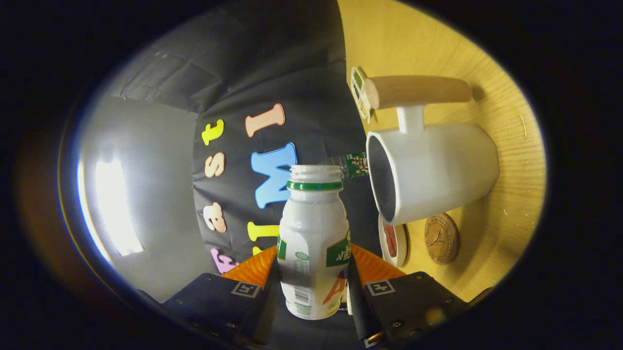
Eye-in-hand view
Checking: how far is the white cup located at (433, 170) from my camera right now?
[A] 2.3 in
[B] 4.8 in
[A] 2.3 in
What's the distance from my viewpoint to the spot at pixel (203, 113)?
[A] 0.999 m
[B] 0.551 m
[A] 0.999 m
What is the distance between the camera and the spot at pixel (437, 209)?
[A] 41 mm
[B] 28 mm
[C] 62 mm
[C] 62 mm
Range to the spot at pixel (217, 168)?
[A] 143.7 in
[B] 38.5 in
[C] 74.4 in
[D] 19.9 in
[B] 38.5 in
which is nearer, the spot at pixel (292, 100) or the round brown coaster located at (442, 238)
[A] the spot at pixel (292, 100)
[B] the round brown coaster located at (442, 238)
[B] the round brown coaster located at (442, 238)
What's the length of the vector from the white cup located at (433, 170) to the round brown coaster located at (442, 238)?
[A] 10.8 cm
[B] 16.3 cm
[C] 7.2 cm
[A] 10.8 cm
